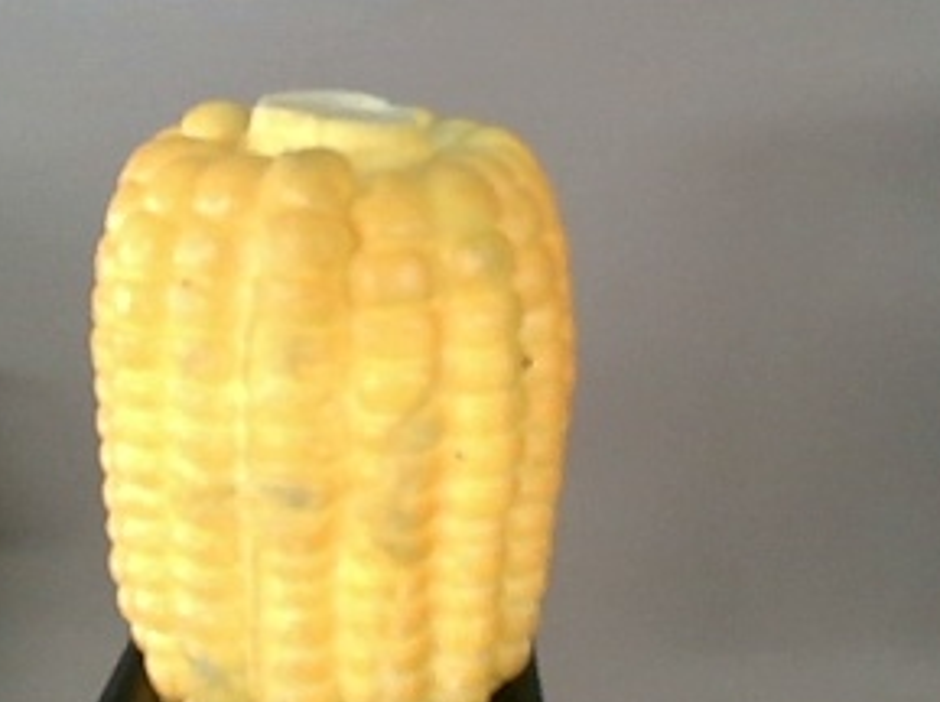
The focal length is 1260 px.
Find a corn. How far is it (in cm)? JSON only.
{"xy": [333, 323], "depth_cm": 11.4}
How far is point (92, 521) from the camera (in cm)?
46.7
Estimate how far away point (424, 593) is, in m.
0.123
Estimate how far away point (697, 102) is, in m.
0.396
